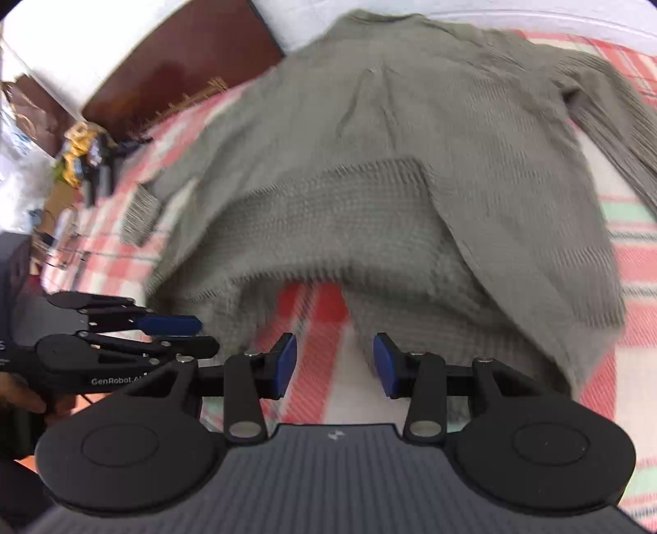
In this photo, of the surface at (163, 333) and the surface at (411, 493), the more distant one is the surface at (163, 333).
In the comparison between the surface at (310, 124) and the surface at (421, 117), the closer to the camera is the surface at (421, 117).
The z-distance from the camera to the surface at (217, 162) is 393 millimetres.
The surface at (363, 16) has a depth from the camera of 354 millimetres.
The camera's distance to the surface at (335, 362) comes out to 200 millimetres.
